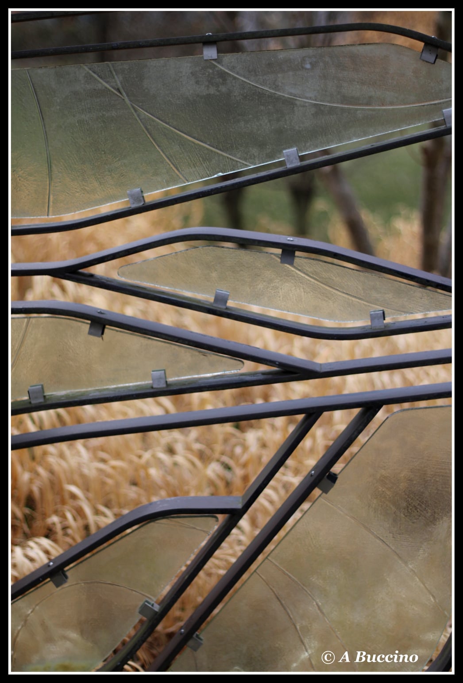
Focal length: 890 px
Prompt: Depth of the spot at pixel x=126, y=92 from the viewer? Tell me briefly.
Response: Depth: 1.54 meters.

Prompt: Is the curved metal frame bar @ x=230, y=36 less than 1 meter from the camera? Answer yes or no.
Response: no

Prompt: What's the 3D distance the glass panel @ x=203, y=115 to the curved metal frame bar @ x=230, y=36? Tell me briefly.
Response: Around 0.14 meters.

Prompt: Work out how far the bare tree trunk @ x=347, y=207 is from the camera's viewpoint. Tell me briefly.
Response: 4.20 meters or so.

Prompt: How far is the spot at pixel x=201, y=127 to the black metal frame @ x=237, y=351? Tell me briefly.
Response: Somewhere around 0.40 meters.

